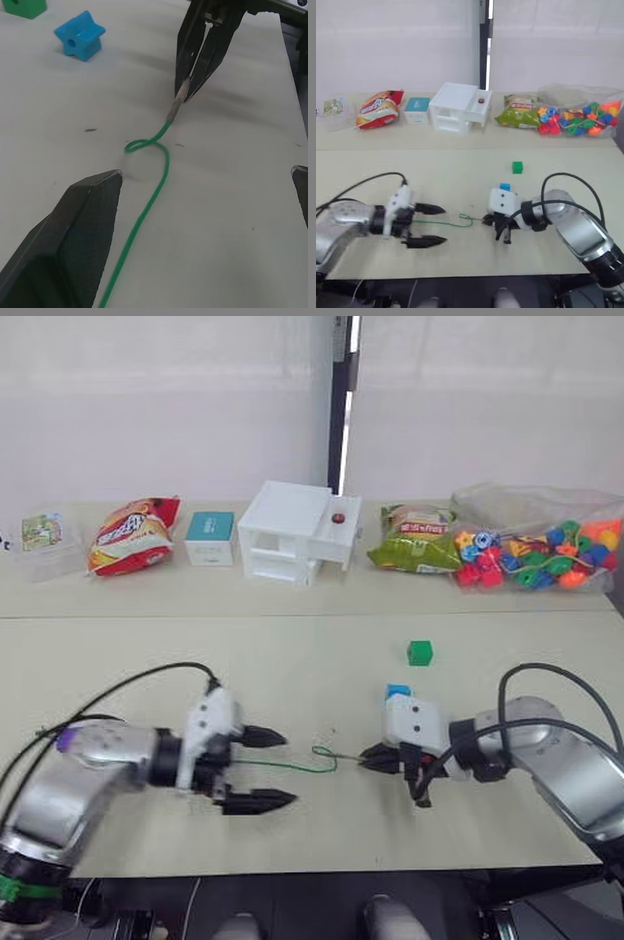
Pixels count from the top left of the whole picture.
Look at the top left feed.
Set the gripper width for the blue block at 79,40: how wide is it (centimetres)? ~3.8 centimetres.
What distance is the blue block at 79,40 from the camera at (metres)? ~0.204 metres.
